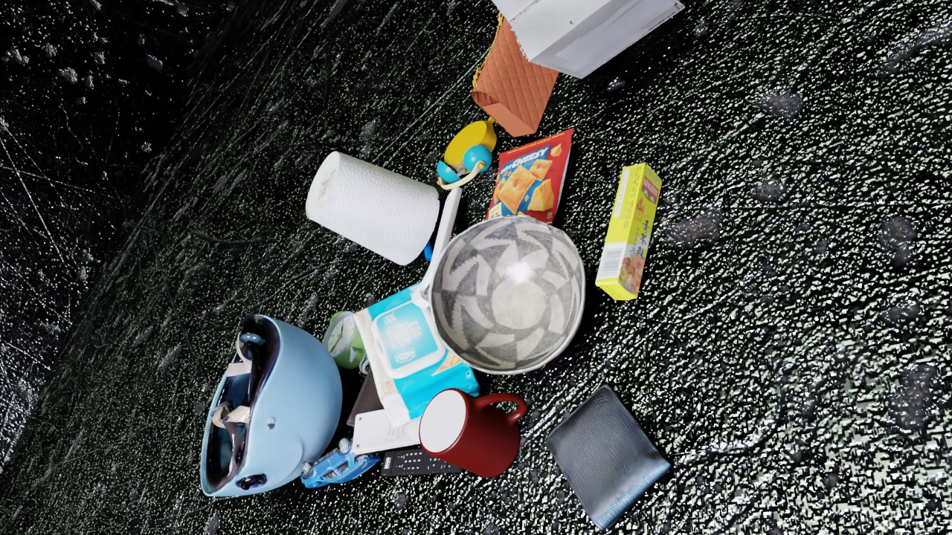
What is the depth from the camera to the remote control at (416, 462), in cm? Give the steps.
Edges: (380, 472), (462, 469)
Actual size parallel to the image plane ~ 9.7 cm
Size in the image = sqrt((462 - 380)**2 + (472 - 469)**2) = 82 px
Focal length ~ 680 px
Distance = focal length * actual size / size in the image = 680 * 9.7 / 82 = 80.4 cm
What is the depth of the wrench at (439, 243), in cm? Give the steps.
Edges: (455, 187), (419, 306)
Actual size parallel to the image plane ~ 17.1 cm
Size in the image = sqrt((455 - 419)**2 + (306 - 187)**2) = 124 px
Distance = focal length * actual size / size in the image = 680 * 17.1 / 124 = 93.8 cm
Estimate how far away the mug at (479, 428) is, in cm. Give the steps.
Edges: (418, 434), (520, 434)
Actual size parallel to the image plane ~ 10.8 cm
Size in the image = 520 - 418 = 102 px
Distance = focal length * actual size / size in the image = 680 * 10.8 / 102 = 72.0 cm
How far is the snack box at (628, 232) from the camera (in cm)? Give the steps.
Edges: (645, 163), (613, 299)
Actual size parallel to the image plane ~ 15.0 cm
Size in the image = sqrt((645 - 613)**2 + (299 - 163)**2) = 140 px
Distance = focal length * actual size / size in the image = 680 * 15.0 / 140 = 72.9 cm
